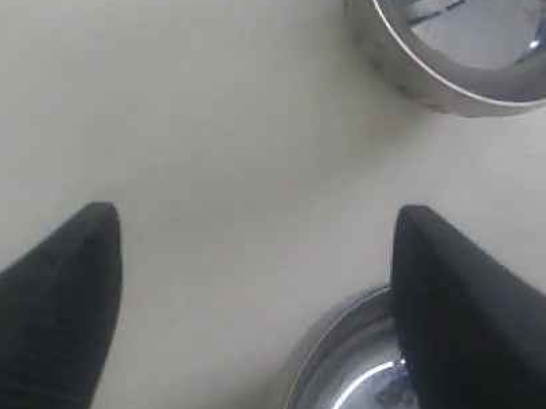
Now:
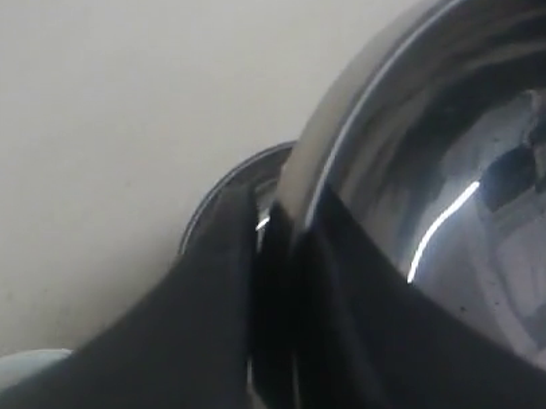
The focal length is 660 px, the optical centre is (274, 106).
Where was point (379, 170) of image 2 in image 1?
moved
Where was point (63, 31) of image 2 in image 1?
[122, 105]
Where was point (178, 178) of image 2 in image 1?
[246, 294]
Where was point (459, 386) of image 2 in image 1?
on the gripper
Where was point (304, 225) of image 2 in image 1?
on the gripper
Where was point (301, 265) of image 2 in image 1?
on the gripper
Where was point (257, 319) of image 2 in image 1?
on the gripper
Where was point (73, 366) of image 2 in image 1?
on the gripper
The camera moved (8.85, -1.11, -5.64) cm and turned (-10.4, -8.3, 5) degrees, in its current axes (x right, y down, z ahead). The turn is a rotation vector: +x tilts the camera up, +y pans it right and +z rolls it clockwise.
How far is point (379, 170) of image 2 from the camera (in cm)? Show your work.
Same point in image 1: it moved, so can't triangulate
Estimated depth ≈ 14.6 cm
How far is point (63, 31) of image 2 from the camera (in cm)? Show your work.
Same point in image 1: (122, 105)
Lens distortion: small
Without the rotation = (122, 105) rotated by (10.4, 8.3, -5) degrees = (214, -6)
Shift in x = 214 − 63 = 151 px
Pixels from centre = 214 − 274 = -60 px
Depth = (focal length × move right − pixels from centre × move ahead) ÷ shift = (660 × 8.85 − (-60) × (-5.64)) ÷ 151 = (5841 − 338.4) ÷ 151 = 5502.6 ÷ 151 = 36.4 cm
